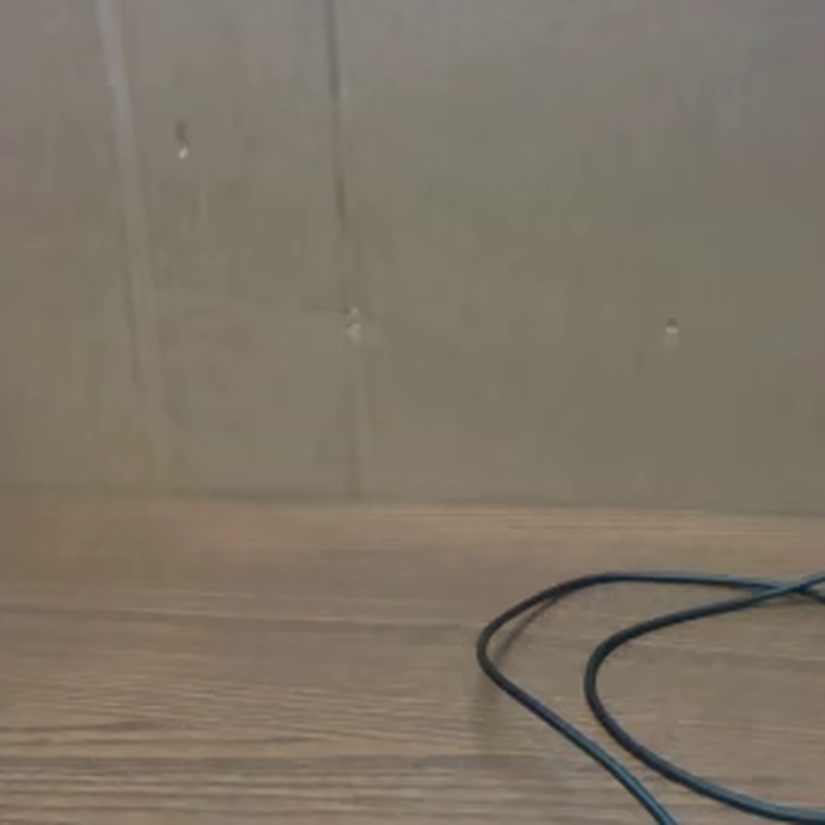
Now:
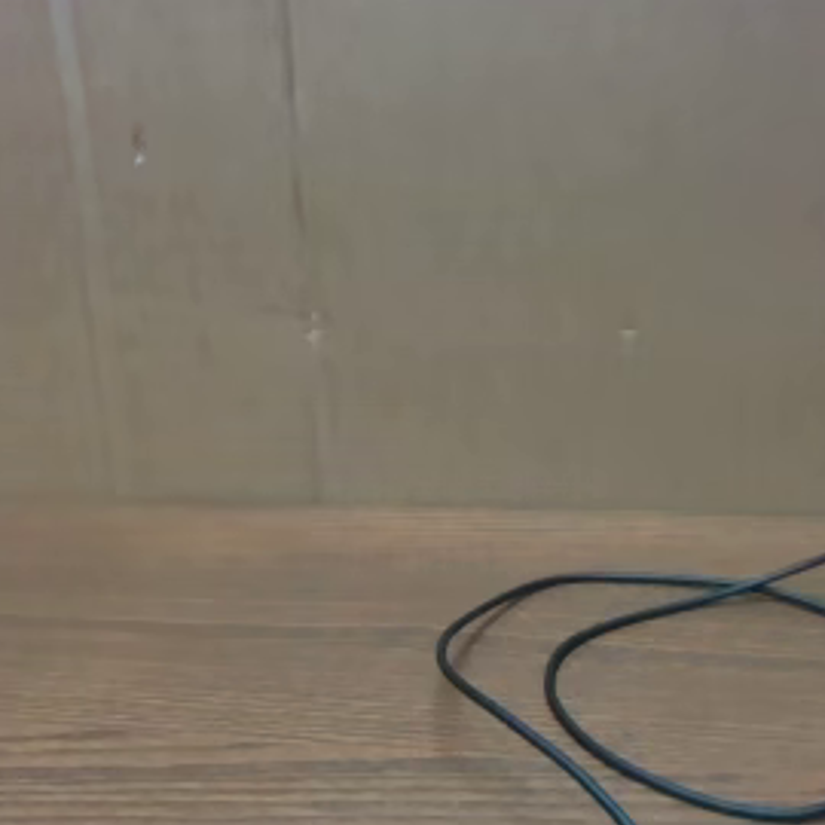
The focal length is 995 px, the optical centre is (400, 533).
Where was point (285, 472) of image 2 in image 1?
[324, 467]
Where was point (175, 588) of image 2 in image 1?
[214, 581]
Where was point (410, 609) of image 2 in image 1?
[449, 606]
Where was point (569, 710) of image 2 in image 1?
[610, 710]
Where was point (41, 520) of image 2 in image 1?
[81, 512]
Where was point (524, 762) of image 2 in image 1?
[564, 761]
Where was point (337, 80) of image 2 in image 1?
[382, 75]
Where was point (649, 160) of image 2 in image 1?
[696, 155]
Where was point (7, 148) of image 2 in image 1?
[53, 142]
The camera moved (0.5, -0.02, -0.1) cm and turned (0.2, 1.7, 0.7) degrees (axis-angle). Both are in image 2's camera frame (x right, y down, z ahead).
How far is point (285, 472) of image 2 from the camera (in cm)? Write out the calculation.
In image 1: (324, 467)
Lens distortion: small
With the camera's turn undone = (324, 467) rotated by (-0.2, -1.7, -0.7) degrees = (293, 471)
Disparity in x = 293 - 285 = 8 px, too small to triangulate
Depth by eye ≈ 65.9 cm
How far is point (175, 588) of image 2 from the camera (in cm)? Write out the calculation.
In image 1: (214, 581)
Lens distortion: small
With the camera's turn undone = (214, 581) rotated by (-0.2, -1.7, -0.7) degrees = (184, 587)
Disparity in x = 184 - 175 = 9 px, too small to triangulate
Depth by eye ≈ 56.2 cm
